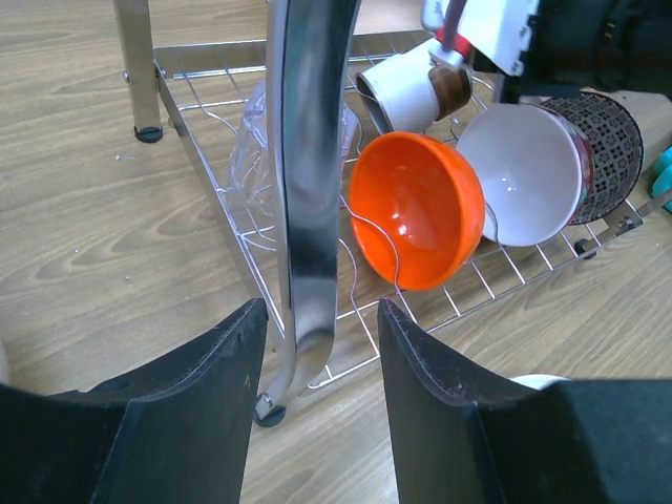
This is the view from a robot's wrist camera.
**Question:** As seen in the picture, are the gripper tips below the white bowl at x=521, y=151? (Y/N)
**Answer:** Y.

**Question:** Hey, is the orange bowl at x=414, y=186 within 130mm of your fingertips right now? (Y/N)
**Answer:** N

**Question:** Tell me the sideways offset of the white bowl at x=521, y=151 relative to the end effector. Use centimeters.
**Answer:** Probably 15.2cm to the right.

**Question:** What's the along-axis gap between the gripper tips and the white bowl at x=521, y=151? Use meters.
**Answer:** The white bowl at x=521, y=151: 0.192m.

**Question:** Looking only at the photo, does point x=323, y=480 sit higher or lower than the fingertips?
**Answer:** In the photo, point x=323, y=480 appears lower than the fingertips.

